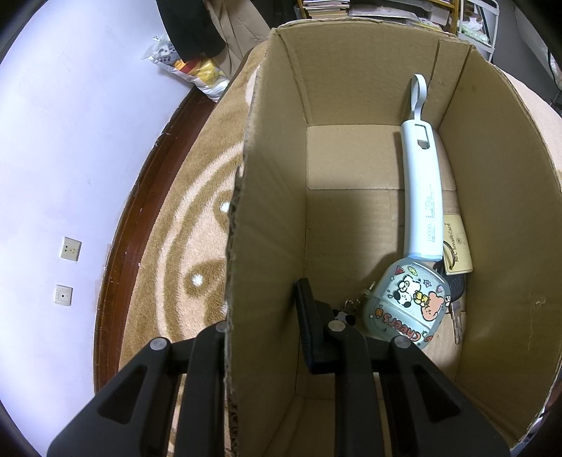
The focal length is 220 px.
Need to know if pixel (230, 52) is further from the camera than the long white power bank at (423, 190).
yes
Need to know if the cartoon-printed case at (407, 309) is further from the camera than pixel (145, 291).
no
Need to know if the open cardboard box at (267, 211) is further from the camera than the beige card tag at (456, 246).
no
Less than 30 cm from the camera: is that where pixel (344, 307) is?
yes
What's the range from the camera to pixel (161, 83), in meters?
0.720
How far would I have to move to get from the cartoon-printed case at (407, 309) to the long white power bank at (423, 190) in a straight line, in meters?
0.077
